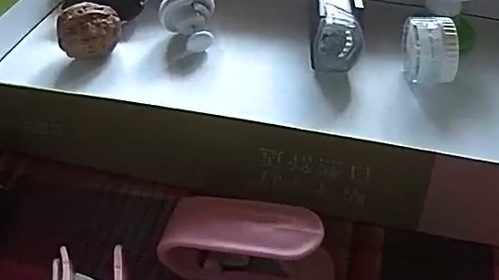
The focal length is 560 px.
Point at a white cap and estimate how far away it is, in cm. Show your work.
Location: (428, 39)
Opposite edges: (431, 16), (431, 85)
Size in pixels = 85 − 16 = 69 px
True size ≈ 2.8 cm
Depth = focal length × true size ÷ size in pixels = 560 × 2.8 ÷ 69 = 22.7 cm
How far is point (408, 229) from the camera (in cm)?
17.4
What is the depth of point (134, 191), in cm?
19.5
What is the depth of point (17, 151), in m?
0.212
